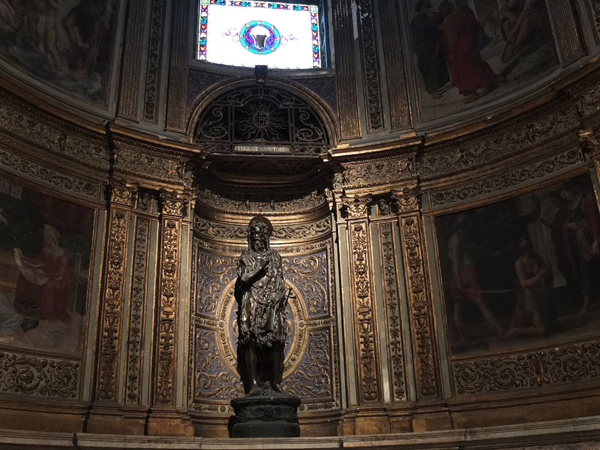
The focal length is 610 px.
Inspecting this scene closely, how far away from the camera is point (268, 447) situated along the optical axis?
25.4 ft

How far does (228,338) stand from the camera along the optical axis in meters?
10.1

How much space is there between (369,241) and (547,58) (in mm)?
3834

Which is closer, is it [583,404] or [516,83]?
[583,404]

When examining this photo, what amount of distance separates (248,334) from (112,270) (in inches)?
87.2

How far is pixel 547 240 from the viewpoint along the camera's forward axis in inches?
341

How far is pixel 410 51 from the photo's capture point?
1119 cm

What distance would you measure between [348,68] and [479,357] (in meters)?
5.77

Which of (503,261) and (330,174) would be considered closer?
(503,261)

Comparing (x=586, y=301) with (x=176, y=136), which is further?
(x=176, y=136)

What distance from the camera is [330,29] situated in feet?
39.5

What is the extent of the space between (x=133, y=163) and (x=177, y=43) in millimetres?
2835

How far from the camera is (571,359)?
26.0 ft

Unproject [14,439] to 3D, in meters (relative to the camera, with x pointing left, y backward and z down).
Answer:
(3.20, -6.58, 2.40)

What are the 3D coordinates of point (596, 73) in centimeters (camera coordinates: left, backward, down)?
(-401, -855, -205)

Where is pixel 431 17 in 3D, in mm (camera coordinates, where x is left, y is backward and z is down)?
(-2348, -11212, -3720)

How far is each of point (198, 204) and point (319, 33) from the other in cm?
441

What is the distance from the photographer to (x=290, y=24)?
1237cm

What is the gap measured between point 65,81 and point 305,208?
14.9ft

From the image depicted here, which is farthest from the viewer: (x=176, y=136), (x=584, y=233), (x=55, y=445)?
(x=176, y=136)

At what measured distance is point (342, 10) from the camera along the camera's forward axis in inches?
471

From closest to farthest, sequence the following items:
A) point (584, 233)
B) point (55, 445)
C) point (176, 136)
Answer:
point (55, 445)
point (584, 233)
point (176, 136)

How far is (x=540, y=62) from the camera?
377 inches
